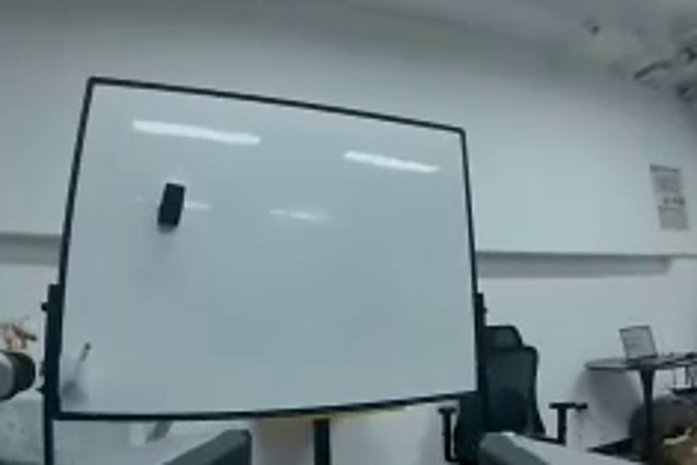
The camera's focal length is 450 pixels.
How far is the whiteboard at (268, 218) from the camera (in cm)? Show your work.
Actual span ≈ 89.9 cm
Edge pixels: (268, 102), (268, 413)
Span in pixels = 413 - 102 = 311 px
Distance = focal length · actual span / span in pixels = 450 · 89.9 / 311 = 130.1 cm
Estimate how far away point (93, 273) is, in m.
1.059
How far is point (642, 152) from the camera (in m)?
3.468
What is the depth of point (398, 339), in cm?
130.8
